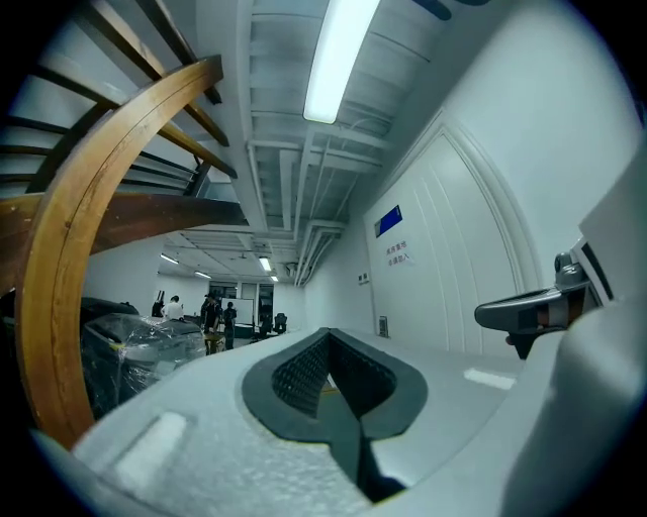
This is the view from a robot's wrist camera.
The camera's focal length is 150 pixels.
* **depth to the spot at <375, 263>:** 1115 mm.
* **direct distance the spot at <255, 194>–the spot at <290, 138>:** 657 mm.
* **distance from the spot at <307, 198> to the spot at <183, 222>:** 1412 mm.
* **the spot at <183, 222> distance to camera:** 665 mm.
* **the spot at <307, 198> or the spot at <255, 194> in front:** The spot at <255, 194>.
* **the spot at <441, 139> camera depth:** 555 mm.
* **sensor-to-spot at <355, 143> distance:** 1041 mm.
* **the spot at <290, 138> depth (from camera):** 1106 mm.
